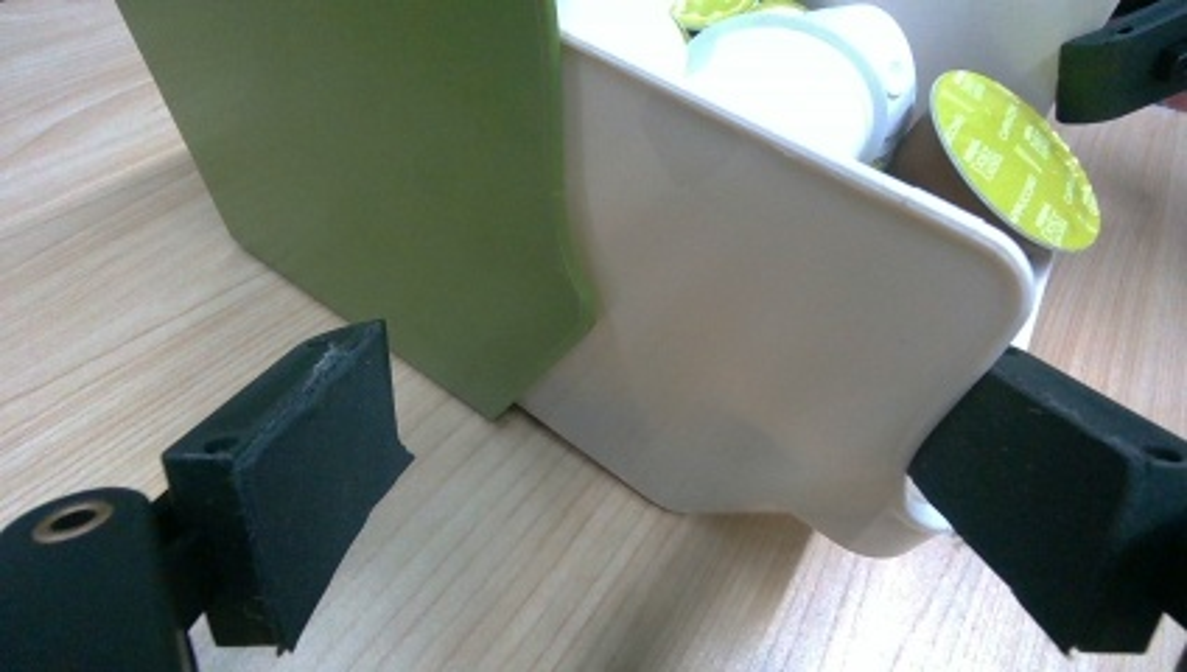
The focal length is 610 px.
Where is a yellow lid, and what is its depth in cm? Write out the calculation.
Pixel: (1012, 158)
Edge pixels: (936, 82), (1092, 239)
Span in the image = √((1092 − 936)² + (239 − 82)²) = 221 px
Actual span ≈ 5.1 cm
Depth = focal length × actual span / span in the image = 610 × 5.1 / 221 = 14.1 cm
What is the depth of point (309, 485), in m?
0.073
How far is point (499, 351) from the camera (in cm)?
14.3
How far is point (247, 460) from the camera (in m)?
0.062
